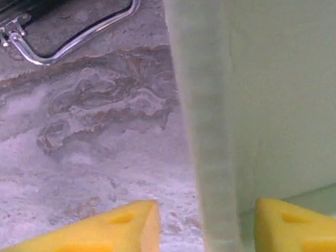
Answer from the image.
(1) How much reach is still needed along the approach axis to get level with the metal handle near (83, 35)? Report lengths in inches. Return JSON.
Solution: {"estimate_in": 8.5}
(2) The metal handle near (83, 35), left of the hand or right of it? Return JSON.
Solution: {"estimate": "left"}
